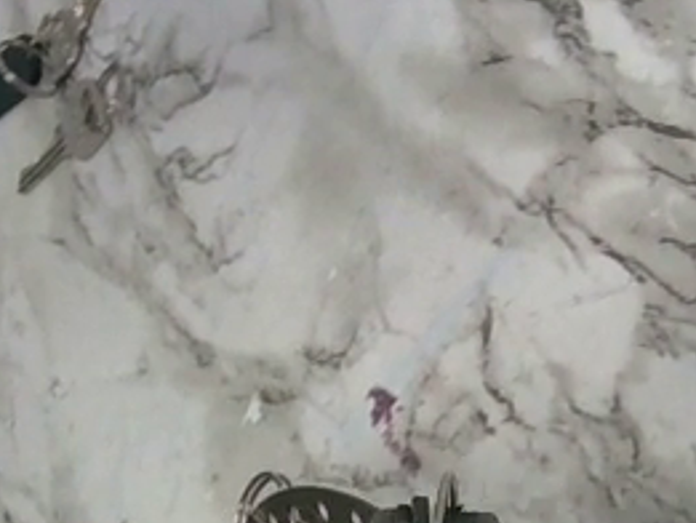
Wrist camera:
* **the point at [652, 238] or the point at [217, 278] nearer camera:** The point at [652, 238].
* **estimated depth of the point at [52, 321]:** 36.1 centimeters.
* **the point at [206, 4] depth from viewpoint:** 33.3 centimeters.
